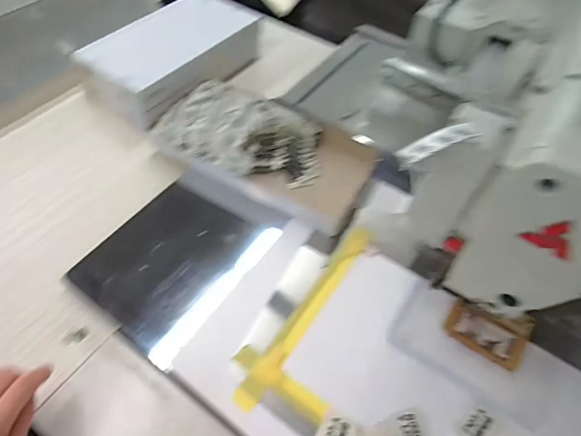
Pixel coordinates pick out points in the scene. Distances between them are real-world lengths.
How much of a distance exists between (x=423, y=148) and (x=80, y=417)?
41.5 centimetres

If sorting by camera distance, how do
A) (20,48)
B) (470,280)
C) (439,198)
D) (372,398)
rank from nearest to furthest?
(439,198) → (470,280) → (372,398) → (20,48)

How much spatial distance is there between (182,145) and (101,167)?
14.3 centimetres

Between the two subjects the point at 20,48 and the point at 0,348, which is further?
the point at 20,48

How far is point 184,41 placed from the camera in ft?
2.434

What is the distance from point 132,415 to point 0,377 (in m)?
0.132

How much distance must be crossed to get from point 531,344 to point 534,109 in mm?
269

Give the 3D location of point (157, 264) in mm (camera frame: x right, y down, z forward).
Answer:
(-166, 58, 513)

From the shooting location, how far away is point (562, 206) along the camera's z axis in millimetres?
324

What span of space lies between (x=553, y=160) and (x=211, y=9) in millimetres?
685

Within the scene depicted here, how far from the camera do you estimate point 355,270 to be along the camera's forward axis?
0.564 metres

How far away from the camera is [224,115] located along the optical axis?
2.108ft

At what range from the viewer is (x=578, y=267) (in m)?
0.341

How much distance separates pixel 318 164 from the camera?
2.070 feet

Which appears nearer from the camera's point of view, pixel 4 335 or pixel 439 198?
pixel 439 198

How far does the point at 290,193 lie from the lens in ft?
1.967

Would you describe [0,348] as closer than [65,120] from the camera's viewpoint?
Yes

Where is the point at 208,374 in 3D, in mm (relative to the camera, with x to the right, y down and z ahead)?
(-88, 165, 446)

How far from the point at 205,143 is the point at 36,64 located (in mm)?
638

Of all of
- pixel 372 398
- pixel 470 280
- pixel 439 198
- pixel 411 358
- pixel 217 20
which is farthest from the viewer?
pixel 217 20

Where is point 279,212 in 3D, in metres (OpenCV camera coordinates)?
(-0.017, -0.007, 0.572)

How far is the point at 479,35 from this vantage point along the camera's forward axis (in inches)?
32.80

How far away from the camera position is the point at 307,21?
1060 mm
